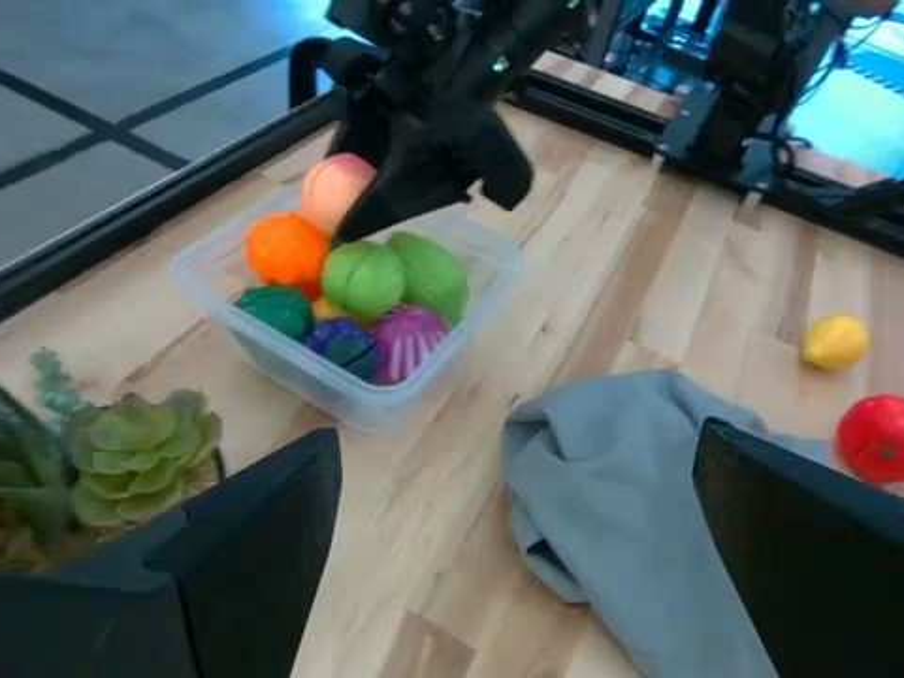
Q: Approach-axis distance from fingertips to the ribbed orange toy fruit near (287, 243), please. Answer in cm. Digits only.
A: 28.1
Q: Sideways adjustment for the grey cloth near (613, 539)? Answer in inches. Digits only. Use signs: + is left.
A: -2.7
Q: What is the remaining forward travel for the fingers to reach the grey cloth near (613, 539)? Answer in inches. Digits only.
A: 6.5
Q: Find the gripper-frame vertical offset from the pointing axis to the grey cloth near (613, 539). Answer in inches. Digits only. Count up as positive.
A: -5.7
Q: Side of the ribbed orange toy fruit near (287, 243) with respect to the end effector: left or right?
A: left
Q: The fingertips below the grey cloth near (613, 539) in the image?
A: no
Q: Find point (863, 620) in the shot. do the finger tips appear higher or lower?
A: higher
